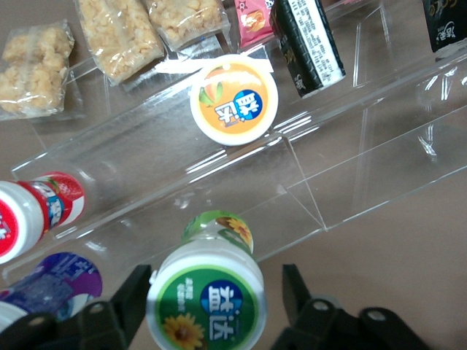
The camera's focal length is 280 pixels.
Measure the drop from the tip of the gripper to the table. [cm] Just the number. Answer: 20.1
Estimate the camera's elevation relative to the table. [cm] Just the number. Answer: 34.7
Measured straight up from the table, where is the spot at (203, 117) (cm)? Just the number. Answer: 17.0
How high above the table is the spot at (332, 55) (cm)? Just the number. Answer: 14.4
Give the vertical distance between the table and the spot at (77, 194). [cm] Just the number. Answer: 9.9
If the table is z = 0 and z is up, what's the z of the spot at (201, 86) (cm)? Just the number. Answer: 17.1
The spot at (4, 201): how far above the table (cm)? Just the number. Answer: 17.1
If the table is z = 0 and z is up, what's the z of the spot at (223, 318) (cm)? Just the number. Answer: 23.4
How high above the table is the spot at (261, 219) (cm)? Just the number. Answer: 0.0
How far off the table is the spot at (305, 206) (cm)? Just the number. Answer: 0.0
